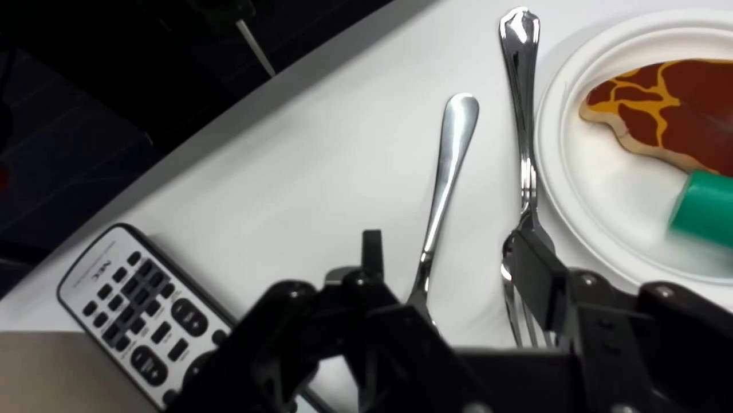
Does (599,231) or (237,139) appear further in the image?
(237,139)

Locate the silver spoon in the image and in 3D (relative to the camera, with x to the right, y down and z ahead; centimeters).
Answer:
[453, 138], at (4.6, -3.8, 23.1)

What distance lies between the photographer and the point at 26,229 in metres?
1.064

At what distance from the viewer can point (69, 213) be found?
1057 mm

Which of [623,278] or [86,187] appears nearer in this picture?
[623,278]

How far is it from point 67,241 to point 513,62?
27.7cm

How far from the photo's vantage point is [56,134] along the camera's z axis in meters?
1.143

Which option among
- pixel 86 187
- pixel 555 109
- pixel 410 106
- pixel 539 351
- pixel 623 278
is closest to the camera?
pixel 539 351

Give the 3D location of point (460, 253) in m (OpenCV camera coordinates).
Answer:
(0.046, 0.023, 0.214)

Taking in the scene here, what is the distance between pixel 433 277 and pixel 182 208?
5.80 inches

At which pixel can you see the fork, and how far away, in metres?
(521, 97), 0.230 metres

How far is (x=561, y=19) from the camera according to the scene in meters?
0.242

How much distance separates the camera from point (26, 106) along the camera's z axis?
119.5 centimetres

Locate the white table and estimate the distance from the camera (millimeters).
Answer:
(344, 172), 234 millimeters

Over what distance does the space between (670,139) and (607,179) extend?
1.26 inches

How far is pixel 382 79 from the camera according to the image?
24.7 centimetres

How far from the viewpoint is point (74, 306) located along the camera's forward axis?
0.687 feet

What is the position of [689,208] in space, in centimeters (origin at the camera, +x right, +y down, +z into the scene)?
(13.8, 0.0, 18.1)

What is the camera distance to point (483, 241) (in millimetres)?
214

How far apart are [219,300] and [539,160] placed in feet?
0.591
